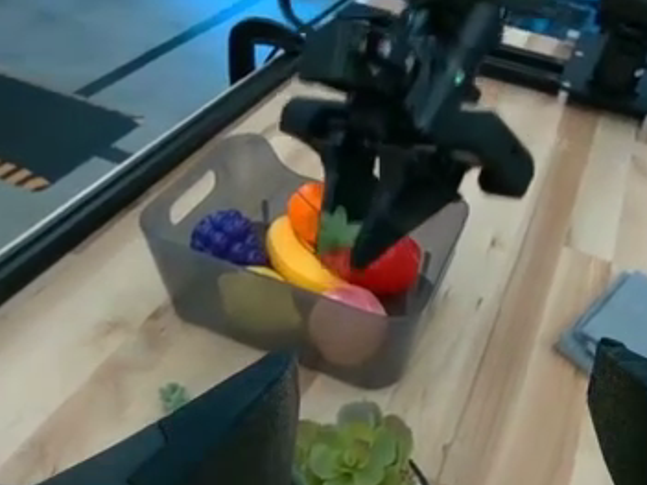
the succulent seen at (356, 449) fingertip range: 7.4 in
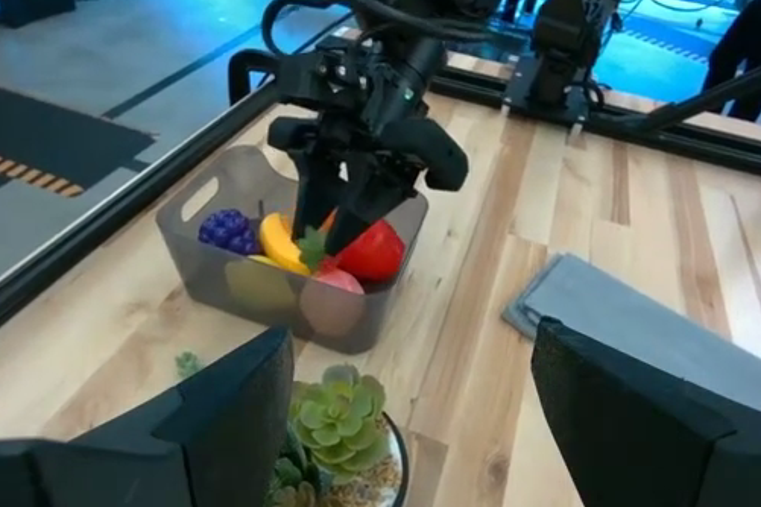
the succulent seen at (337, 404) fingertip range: 7.4 in
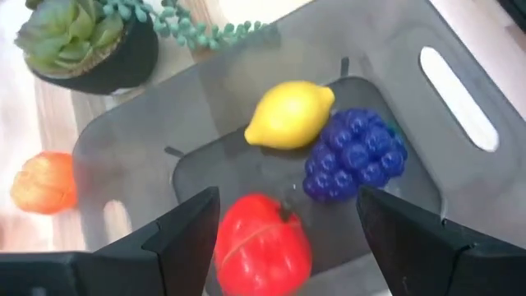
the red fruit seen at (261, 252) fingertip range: 1.8 in
